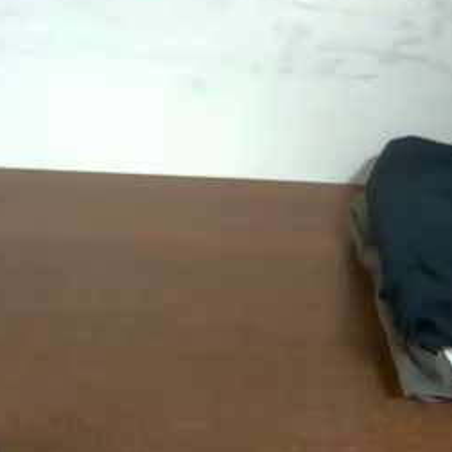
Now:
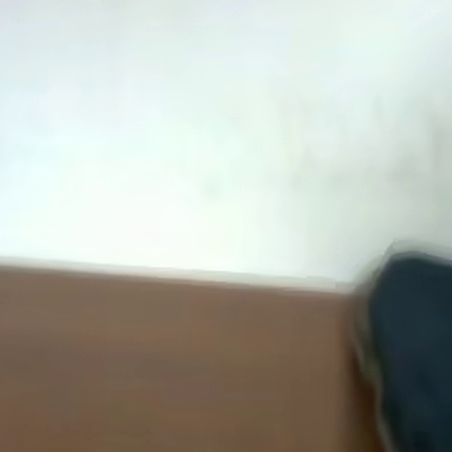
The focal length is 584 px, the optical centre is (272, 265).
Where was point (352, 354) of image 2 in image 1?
[351, 246]
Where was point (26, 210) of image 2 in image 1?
[3, 114]
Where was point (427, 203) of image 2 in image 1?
[427, 86]
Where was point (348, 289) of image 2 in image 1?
[346, 182]
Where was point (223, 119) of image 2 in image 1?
[205, 0]
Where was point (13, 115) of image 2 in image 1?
out of view
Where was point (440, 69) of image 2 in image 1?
out of view
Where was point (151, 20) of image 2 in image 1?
out of view
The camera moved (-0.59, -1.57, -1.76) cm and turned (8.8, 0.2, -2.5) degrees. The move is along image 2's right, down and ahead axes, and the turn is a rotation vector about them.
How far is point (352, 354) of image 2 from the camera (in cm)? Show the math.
In image 1: (351, 246)
Lens distortion: small
Without the rotation = (351, 246) rotated by (-8.8, -0.2, 2.5) degrees = (348, 339)
Parallax in y = 339 − 354 = -15 px
Pixels from centre = 339 − 265 = 74 px
Depth = (focal length × move down − pixels from centre × move ahead) / parallax = (584 × (-1.57) − 74 × (-1.76)) / (-15) = (-916.88 − (-130.24)) / (-15) = -786.64 / (-15) = 52.4 cm
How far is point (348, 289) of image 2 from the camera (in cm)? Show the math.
In image 1: (346, 182)
Lens distortion: small
Without the rotation = (346, 182) rotated by (-8.8, -0.2, 2.5) degrees = (345, 275)
Parallax in y = 275 − 289 = -14 px
Pixels from centre = 275 − 265 = 10 px
Depth = (focal length × move down − pixels from centre × move ahead) / parallax = (584 × (-1.57) − 10 × (-1.76)) / (-14) = (-916.88 − (-17.6)) / (-14) = -899.28 / (-14) = 64.2 cm
